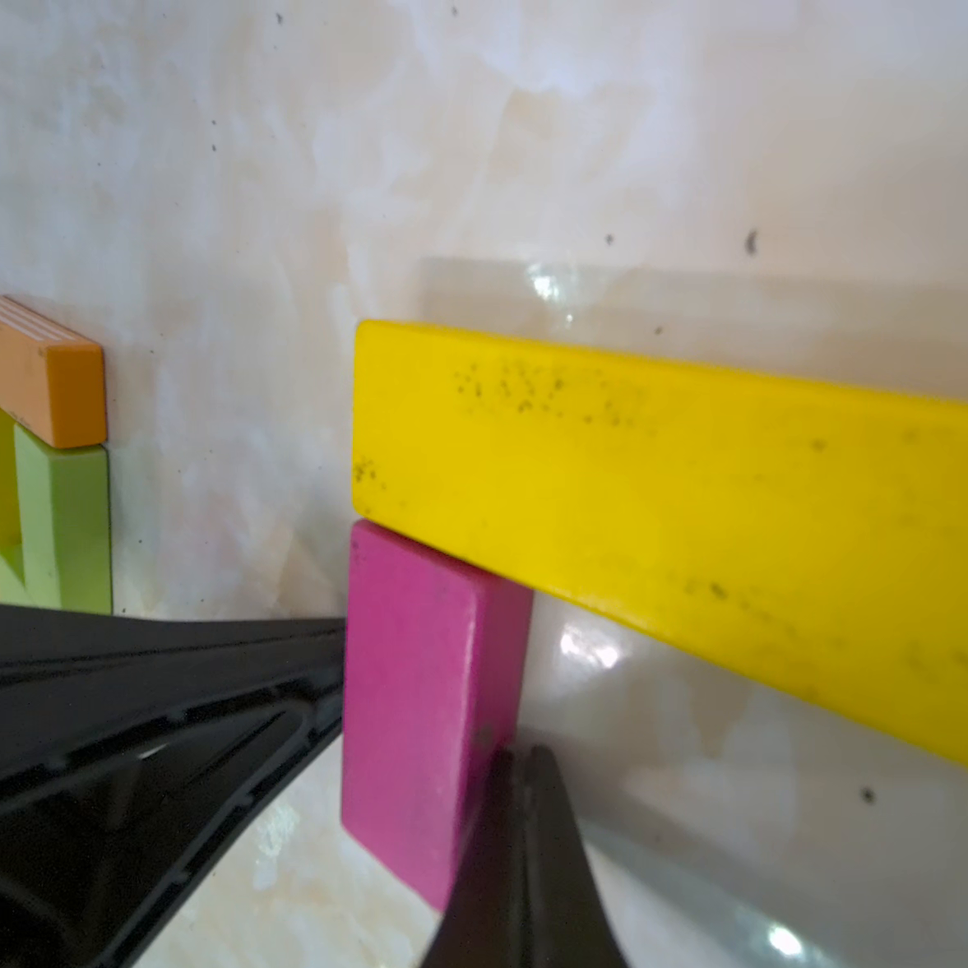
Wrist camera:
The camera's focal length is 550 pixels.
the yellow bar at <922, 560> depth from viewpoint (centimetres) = 5.1
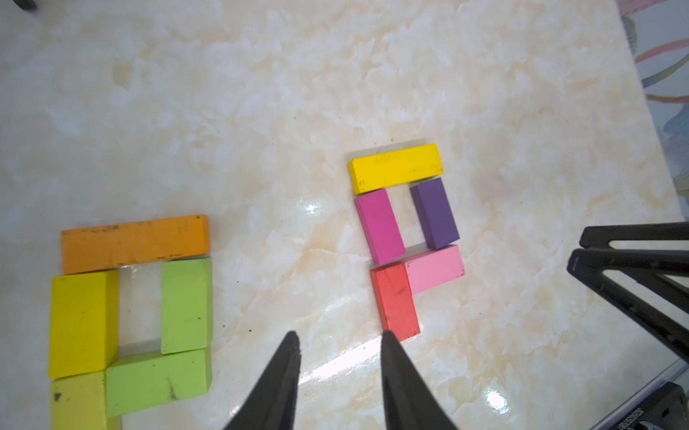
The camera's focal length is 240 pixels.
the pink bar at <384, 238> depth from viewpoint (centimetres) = 21.7
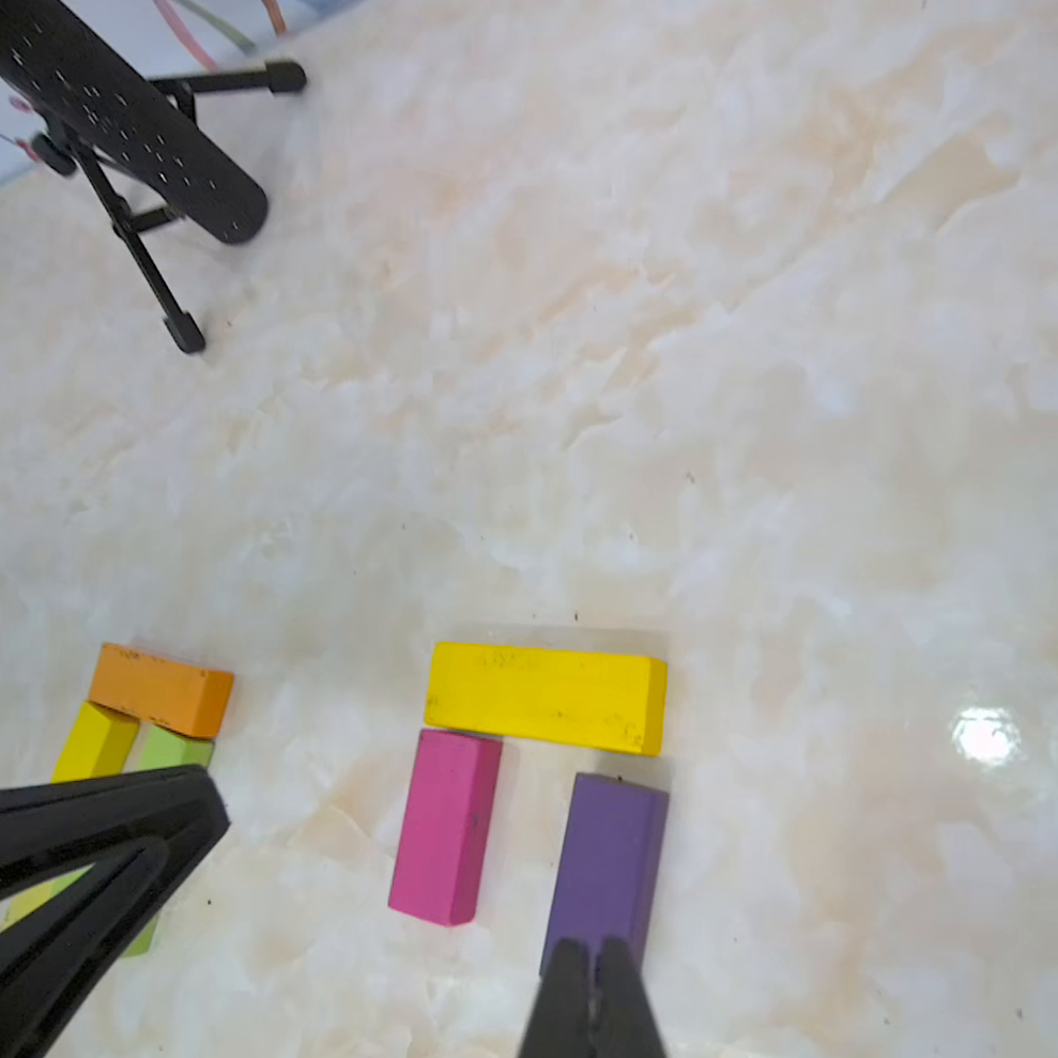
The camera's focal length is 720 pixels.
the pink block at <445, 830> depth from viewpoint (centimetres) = 25.4
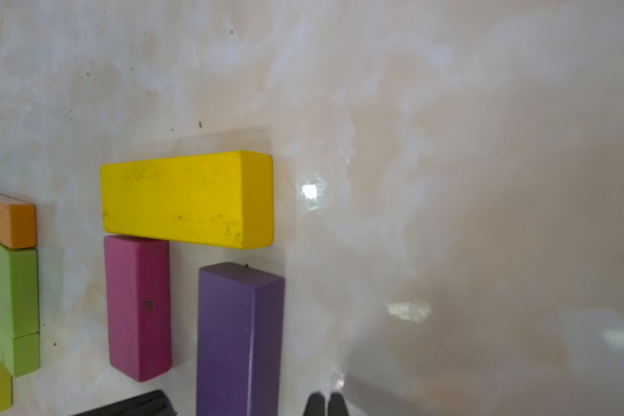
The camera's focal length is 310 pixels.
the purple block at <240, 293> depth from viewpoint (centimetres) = 10.6
